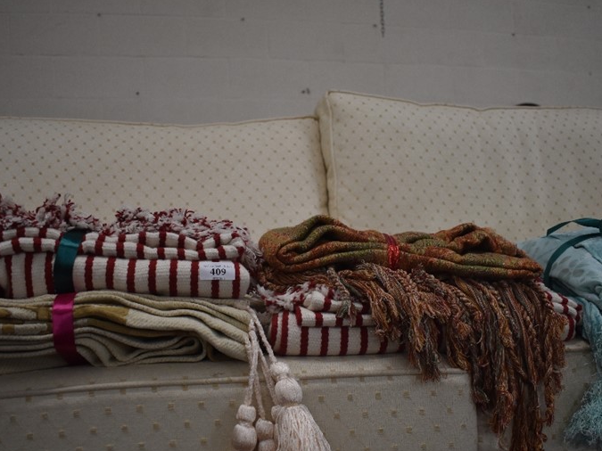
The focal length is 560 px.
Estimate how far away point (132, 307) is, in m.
0.672
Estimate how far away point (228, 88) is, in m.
1.452
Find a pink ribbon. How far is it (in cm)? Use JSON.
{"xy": [64, 329], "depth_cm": 64.6}
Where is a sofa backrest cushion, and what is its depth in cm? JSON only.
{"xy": [140, 167], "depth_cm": 108.3}
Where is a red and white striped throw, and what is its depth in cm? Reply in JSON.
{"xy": [346, 334], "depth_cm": 71.2}
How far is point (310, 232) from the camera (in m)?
0.795
